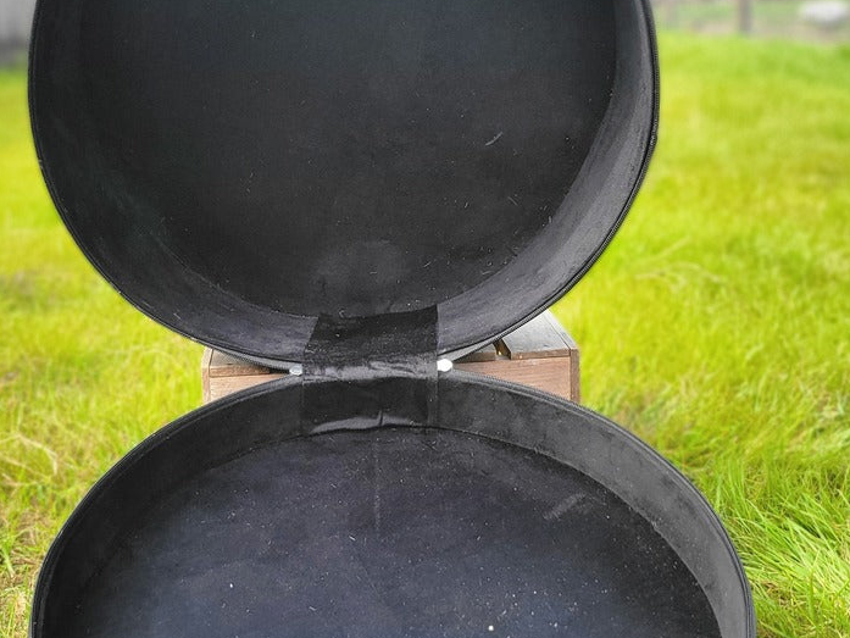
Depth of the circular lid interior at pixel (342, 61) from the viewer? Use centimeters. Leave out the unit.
90.3
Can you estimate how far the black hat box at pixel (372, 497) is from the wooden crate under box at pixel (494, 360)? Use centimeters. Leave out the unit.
15.0
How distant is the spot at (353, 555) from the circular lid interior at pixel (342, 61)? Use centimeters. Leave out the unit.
36.1
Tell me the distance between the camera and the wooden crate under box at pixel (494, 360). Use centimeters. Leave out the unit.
94.3
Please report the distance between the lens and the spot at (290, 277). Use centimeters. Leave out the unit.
94.0
